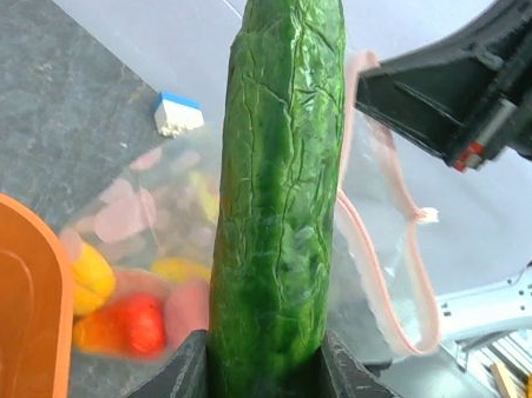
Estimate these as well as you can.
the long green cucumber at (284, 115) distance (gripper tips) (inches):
3
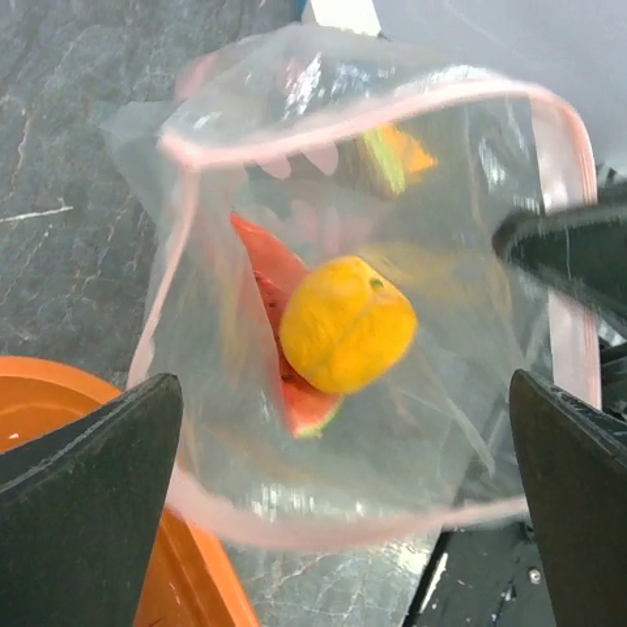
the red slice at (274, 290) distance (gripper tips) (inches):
5
